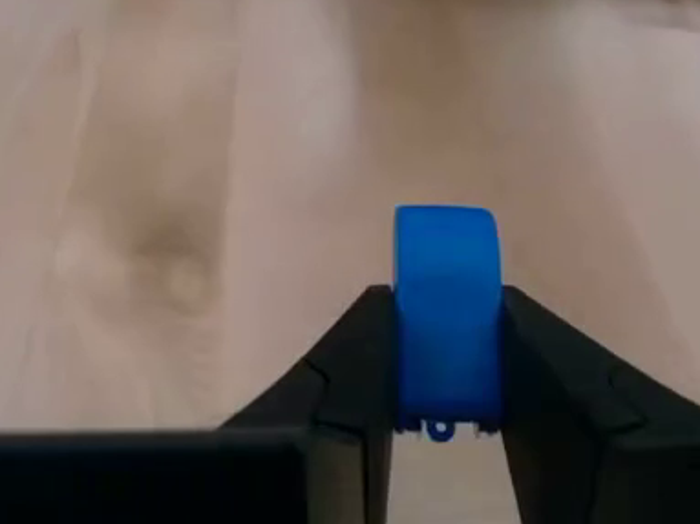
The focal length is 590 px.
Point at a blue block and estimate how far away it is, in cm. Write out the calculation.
Pixel: (445, 234)
Endpoints: (448, 207), (448, 437)
Size in pixels = 437 − 207 = 230 px
Real size ≈ 3.7 cm
Distance = focal length × real size ÷ size in pixels = 590 × 3.7 ÷ 230 = 9.5 cm
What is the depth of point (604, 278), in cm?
19.2
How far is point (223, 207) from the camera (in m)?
0.180
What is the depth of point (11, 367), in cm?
14.0
